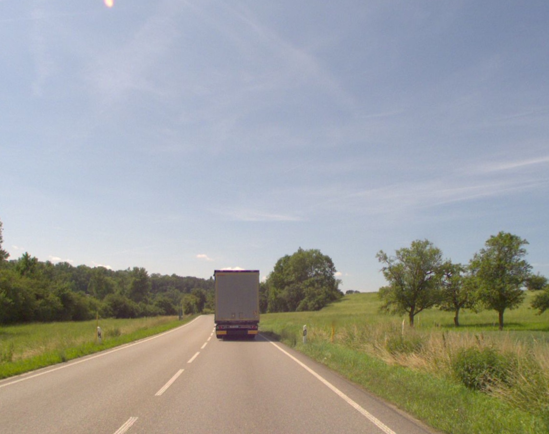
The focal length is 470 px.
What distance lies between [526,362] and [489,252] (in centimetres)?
2558

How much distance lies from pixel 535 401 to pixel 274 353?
38.0ft

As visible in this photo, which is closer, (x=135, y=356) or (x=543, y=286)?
(x=135, y=356)

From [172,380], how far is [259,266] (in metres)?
15.8

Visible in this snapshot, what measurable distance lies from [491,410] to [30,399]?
300 inches

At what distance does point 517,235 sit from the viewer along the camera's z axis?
30231 millimetres

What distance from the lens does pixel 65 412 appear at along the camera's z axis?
6.80 metres

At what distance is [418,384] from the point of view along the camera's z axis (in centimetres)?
896

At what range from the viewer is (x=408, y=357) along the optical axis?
11309mm

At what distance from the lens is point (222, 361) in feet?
47.7

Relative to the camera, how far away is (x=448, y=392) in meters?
7.74

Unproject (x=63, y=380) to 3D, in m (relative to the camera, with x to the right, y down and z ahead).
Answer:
(-4.88, 3.68, 9.93)

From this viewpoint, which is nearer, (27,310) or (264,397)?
(264,397)

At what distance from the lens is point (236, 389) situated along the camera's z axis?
8.87 m

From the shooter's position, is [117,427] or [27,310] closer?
[117,427]

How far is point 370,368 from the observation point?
1169 centimetres

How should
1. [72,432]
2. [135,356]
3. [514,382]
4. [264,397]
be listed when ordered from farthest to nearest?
[135,356] → [264,397] → [514,382] → [72,432]

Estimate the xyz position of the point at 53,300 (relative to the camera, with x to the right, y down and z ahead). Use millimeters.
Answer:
(-35517, 13026, 71016)

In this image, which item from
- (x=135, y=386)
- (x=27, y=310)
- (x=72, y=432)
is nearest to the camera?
(x=72, y=432)

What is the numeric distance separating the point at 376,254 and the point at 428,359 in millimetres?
22935

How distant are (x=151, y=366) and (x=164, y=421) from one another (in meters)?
7.09

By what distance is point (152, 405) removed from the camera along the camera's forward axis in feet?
23.5

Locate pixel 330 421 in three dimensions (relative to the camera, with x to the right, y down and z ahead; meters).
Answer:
(0.79, 2.82, 6.20)
